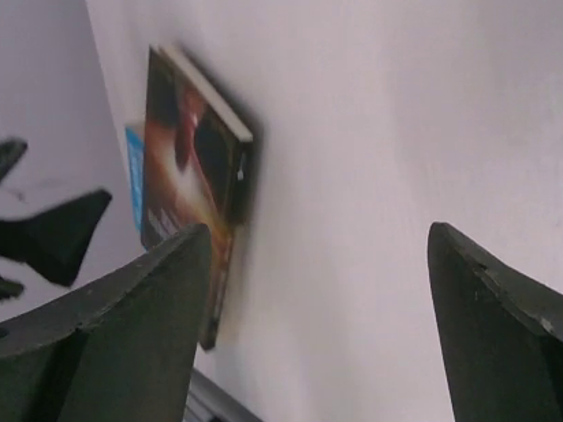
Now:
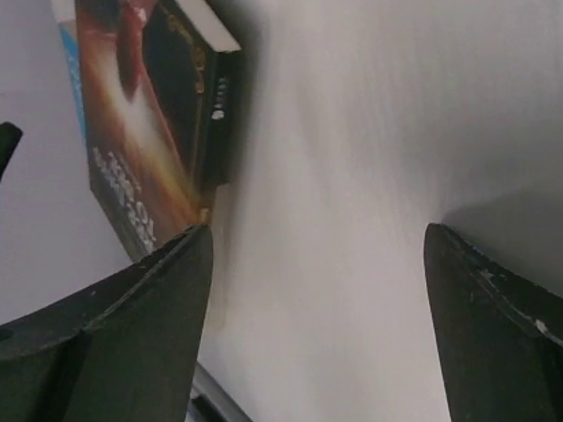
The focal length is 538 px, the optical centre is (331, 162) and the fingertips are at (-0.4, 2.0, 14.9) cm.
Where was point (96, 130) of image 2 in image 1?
[152, 196]
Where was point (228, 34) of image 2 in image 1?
[248, 131]
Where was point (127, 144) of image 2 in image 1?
[177, 201]
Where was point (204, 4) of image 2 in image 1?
[233, 113]
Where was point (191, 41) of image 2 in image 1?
[225, 135]
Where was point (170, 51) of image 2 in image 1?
[212, 140]
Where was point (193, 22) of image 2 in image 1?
[226, 123]
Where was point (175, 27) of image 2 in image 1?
[216, 127]
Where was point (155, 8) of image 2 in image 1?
[203, 116]
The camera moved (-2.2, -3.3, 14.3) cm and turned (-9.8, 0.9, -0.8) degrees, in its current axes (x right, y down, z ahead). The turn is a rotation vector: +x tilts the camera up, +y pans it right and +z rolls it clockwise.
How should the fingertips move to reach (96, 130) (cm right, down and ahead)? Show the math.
In image 1: (152, 196)
Lens distortion: small
Corrected for the turn = (152, 196) rotated by (9.8, -0.9, 0.8) degrees = (142, 101)
Disparity in x = 142 - 96 = 46 px
Pixels from centre = 142 - 331 = -189 px
Depth = (focal length · move right - pixels from centre · move ahead) / disparity = (538 · (-2.2) - (-189) · 14.3) / 46 = (-1183.6 - (-2702.7)) / 46 = 1519.1 / 46 = 33.0 cm
Right of the camera ≈ -14.6 cm
Down from the camera ≈ -2.0 cm
From the fingertips = (right, down, depth) - fingertips = (-14.6, -2.0, 33.0) - (-0.4, 2.0, 14.9) = (-14.2, -4.0, 18.1) cm
Between the fingers? no
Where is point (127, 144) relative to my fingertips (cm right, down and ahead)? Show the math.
In image 1: (177, 201)
Lens distortion: small
Corrected for the turn = (177, 201) rotated by (9.8, -0.9, 0.8) degrees = (167, 106)
Disparity in x = 167 - 127 = 40 px
Pixels from centre = 167 - 331 = -164 px
Depth = (focal length · move right - pixels from centre · move ahead) / disparity = (538 · (-2.2) - (-164) · 14.3) / 40 = (-1183.6 - (-2345.2)) / 40 = 1161.6 / 40 = 29.0 cm
Right of the camera = (x - centre x) · depth / focal length = (127 - 331) · 29.0 / 538 = -11.0 cm
Down from the camera = (y - centre y) · depth / focal length = (144 - 162) · 29.0 / 538 = -1.0 cm
From the fingertips = (right, down, depth) - fingertips = (-11.0, -1.0, 29.0) - (-0.4, 2.0, 14.9) = (-10.6, -3.0, 14.1) cm
Between the fingers? no
